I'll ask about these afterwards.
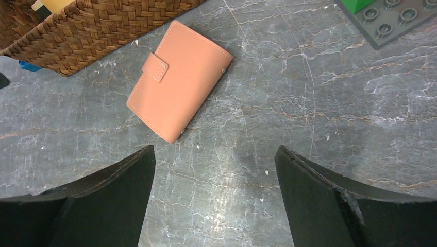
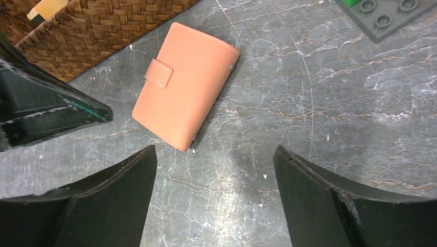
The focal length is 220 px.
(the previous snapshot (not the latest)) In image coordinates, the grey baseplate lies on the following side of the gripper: right.
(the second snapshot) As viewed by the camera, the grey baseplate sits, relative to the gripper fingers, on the right.
